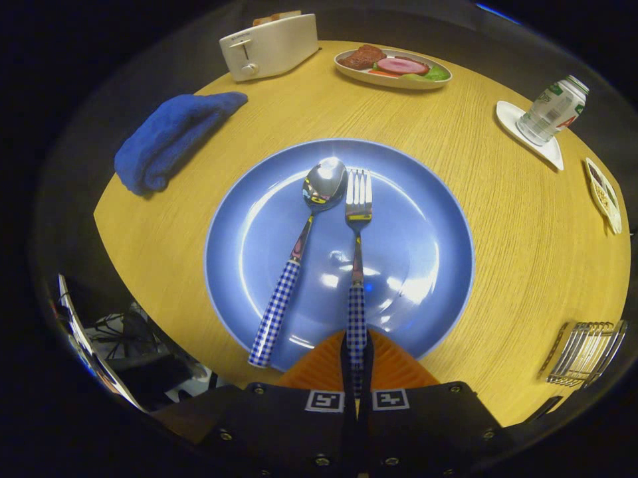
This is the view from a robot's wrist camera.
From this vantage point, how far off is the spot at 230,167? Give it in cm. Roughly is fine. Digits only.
22
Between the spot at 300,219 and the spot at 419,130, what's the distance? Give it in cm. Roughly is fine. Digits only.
18
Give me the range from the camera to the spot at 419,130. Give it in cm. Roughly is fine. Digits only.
20
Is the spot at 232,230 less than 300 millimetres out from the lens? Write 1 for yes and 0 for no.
1
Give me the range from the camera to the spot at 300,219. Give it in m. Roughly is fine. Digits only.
0.18
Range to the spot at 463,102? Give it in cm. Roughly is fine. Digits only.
20
